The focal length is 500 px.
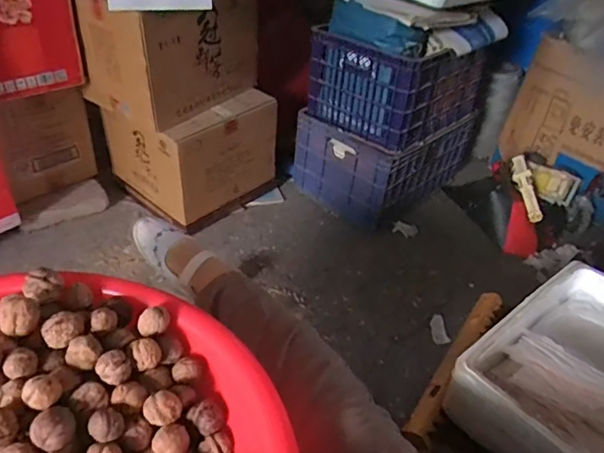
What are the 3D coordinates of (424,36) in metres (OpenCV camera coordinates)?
(0.336, -0.520, 1.372)

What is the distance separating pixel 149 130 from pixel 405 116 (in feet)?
2.240

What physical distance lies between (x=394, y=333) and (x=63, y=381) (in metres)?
0.855

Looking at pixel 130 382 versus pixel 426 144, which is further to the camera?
pixel 426 144

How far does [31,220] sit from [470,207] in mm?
1355

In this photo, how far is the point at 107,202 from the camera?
1.521 m

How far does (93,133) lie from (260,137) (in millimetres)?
515

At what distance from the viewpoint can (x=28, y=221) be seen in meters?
1.436

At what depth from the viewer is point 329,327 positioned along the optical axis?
1263 millimetres

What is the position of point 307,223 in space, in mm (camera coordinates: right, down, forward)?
(18, -9, 1545)

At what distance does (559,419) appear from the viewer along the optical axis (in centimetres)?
64.5

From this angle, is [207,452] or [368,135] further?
[368,135]

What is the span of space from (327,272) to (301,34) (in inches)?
29.93

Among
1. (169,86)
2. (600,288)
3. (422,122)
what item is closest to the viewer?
(600,288)

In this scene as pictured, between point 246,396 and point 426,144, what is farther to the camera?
point 426,144

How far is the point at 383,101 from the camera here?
137.9 cm

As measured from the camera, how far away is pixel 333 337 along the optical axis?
49.33 inches

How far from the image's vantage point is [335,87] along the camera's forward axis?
4.902 ft

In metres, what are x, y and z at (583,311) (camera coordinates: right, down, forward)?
(0.452, 0.137, 0.805)

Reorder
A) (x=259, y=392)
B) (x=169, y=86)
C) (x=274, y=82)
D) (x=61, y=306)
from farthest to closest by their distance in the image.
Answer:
(x=274, y=82) → (x=169, y=86) → (x=61, y=306) → (x=259, y=392)

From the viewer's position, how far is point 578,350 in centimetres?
77.1

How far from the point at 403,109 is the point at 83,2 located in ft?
2.810

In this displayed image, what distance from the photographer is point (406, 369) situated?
1166mm
